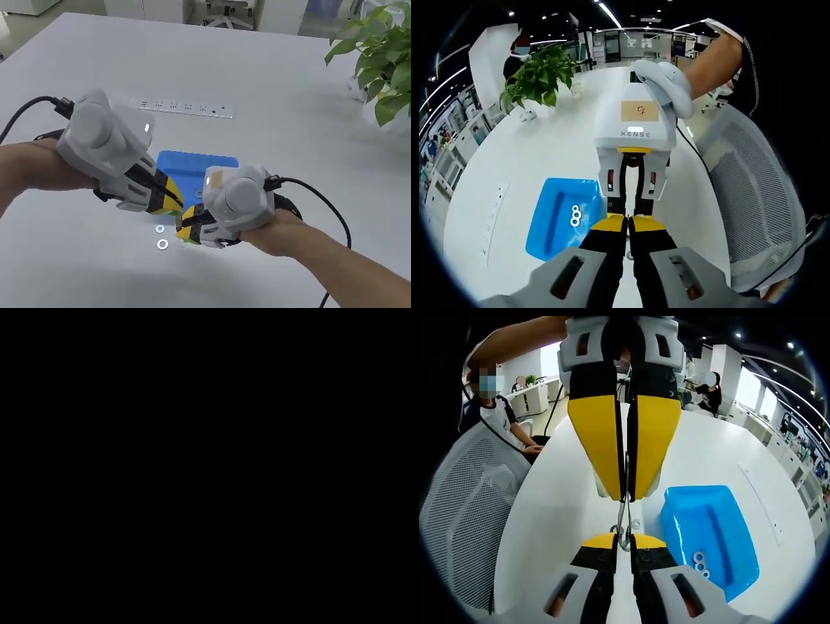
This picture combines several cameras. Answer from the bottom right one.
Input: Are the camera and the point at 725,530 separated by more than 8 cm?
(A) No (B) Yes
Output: (B)
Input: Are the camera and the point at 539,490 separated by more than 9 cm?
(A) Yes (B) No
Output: (A)
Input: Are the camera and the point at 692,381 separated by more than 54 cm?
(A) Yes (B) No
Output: (A)
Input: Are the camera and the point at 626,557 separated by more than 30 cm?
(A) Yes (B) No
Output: (B)
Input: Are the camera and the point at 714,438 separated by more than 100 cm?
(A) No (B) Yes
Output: (A)
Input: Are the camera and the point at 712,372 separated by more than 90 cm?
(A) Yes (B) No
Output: (A)
